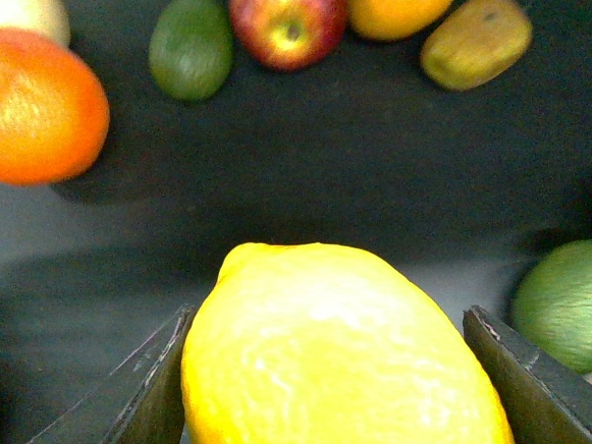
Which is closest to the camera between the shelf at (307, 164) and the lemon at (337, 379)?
The lemon
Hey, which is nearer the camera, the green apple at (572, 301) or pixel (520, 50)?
The green apple at (572, 301)
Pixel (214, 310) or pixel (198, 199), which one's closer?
Pixel (214, 310)
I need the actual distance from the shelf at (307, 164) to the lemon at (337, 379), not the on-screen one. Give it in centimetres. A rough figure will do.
25 cm
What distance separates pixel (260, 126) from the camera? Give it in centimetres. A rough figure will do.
31 cm
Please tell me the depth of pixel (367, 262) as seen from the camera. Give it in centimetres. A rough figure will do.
8 cm
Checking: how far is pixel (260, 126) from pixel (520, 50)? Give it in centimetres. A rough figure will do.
19 cm
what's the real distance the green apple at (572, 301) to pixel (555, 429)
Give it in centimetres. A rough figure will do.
18 cm
